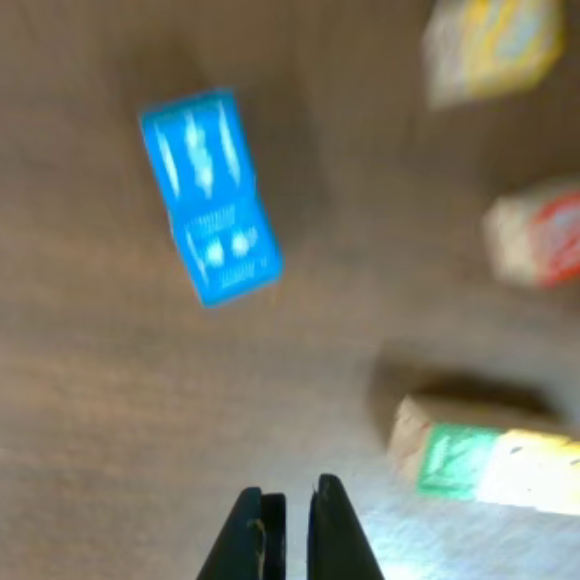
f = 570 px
### In this image, is the block at 198,155 narrower than 5 centimeters? Answer yes or no.
Yes

### Determine the length of the block at 198,155.
6.8 centimeters

